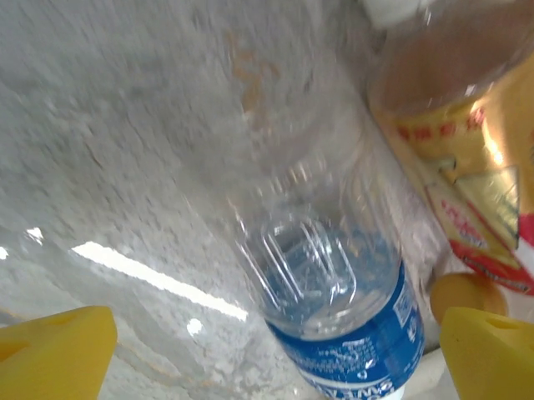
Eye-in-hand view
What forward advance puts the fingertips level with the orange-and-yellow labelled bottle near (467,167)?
I'd say 5.1cm.

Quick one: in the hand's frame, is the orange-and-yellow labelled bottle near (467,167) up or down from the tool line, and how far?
2.9cm up.

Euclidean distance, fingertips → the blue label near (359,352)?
4.9cm from the fingertips.

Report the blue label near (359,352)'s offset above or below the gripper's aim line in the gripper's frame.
The gripper should go 3.3cm down.

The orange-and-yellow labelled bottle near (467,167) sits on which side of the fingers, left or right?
Right, I think.

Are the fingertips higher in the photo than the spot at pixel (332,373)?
Yes.

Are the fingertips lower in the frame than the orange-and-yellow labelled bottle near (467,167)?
Yes.

